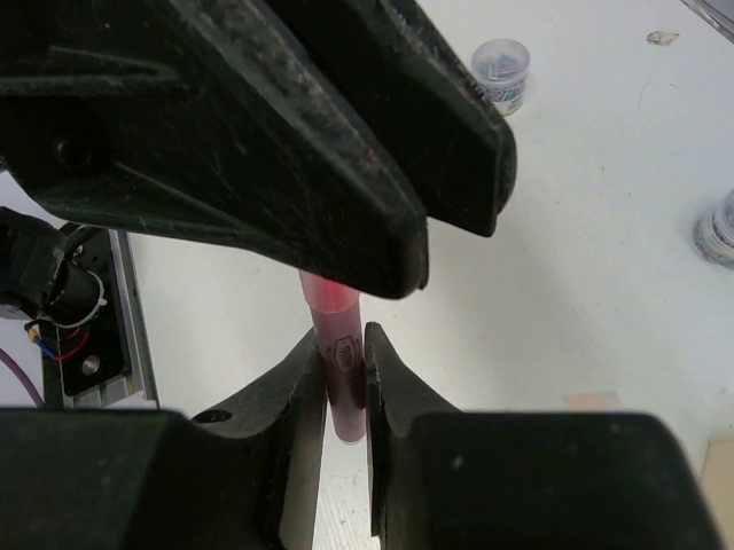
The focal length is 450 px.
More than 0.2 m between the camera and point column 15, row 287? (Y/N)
Y.
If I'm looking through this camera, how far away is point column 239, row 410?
About 0.076 m.
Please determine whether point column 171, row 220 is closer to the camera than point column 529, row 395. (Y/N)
Y.
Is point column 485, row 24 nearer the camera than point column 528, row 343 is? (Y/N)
N.
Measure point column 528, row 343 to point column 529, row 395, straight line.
About 0.046 m.
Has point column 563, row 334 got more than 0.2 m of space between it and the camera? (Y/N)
Y.
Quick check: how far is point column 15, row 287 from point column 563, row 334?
About 0.467 m.
